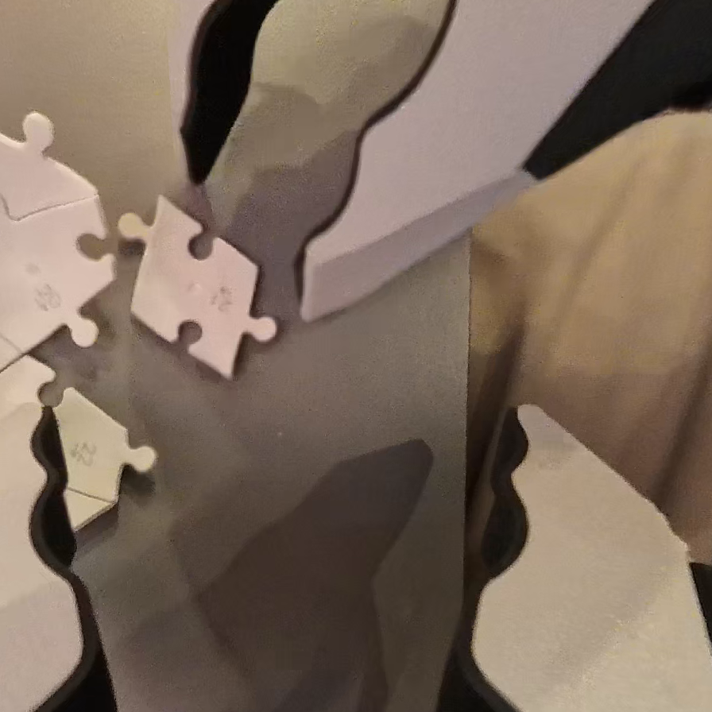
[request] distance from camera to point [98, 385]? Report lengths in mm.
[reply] Around 139mm.
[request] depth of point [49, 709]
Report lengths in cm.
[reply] Around 5.8cm.
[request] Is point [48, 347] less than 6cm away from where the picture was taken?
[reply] No.
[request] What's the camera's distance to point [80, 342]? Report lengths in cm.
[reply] Around 13.5cm.
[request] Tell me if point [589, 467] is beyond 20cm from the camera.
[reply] No.
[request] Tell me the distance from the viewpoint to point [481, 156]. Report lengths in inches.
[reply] Around 3.8in.
